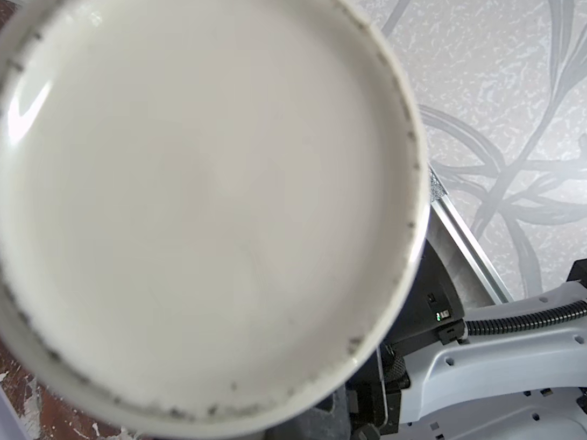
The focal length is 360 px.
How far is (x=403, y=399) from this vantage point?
296 millimetres

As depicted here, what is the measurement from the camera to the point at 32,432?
0.824 feet

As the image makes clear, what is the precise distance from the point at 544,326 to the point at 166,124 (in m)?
0.352

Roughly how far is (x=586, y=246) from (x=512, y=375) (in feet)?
1.651

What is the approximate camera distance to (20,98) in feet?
0.139

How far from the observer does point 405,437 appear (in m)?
0.424

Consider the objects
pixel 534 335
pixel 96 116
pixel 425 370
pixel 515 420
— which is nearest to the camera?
pixel 96 116

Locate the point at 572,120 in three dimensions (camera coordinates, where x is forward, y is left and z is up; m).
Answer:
(0.660, -0.441, 0.155)

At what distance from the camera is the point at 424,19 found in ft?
2.113

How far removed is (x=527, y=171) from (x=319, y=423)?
675 millimetres

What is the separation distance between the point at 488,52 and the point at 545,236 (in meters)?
0.307

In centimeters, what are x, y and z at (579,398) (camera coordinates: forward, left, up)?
(37.2, -23.8, -13.9)

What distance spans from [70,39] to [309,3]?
0.035m

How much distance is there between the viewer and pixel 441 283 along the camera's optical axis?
245 millimetres

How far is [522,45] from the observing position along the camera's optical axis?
64.1 cm

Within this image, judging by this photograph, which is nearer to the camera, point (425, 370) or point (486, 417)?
point (425, 370)

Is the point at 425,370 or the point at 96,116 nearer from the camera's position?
the point at 96,116

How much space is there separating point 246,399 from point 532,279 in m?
0.785

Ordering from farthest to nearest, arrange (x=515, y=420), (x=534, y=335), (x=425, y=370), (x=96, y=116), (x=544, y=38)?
(x=544, y=38)
(x=515, y=420)
(x=534, y=335)
(x=425, y=370)
(x=96, y=116)

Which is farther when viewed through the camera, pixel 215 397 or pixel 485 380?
pixel 485 380

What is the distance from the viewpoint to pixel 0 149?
0.141 ft

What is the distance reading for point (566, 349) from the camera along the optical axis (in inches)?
12.23

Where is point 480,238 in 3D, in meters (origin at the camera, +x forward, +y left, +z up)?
(0.716, -0.323, -0.026)
